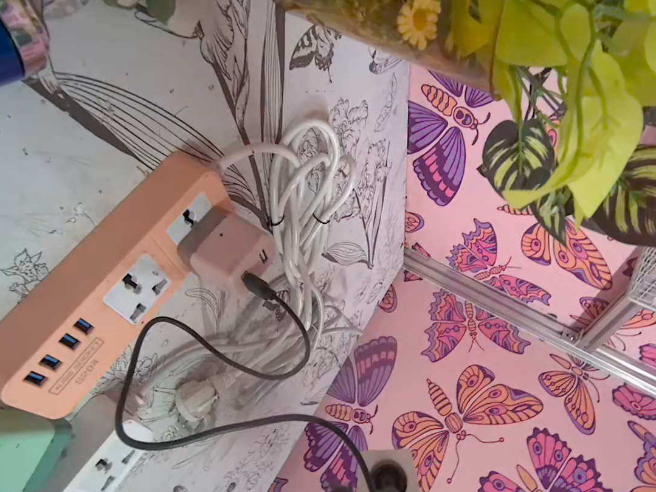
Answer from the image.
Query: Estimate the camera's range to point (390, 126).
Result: 545 mm
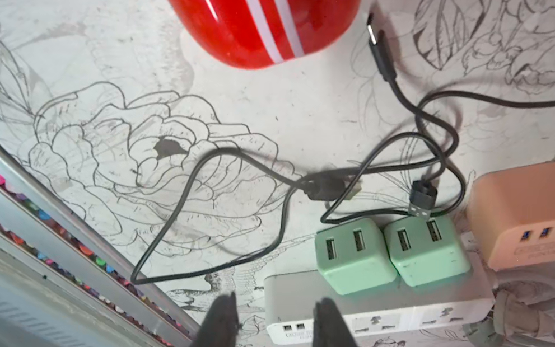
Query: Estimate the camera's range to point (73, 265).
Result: 265 mm
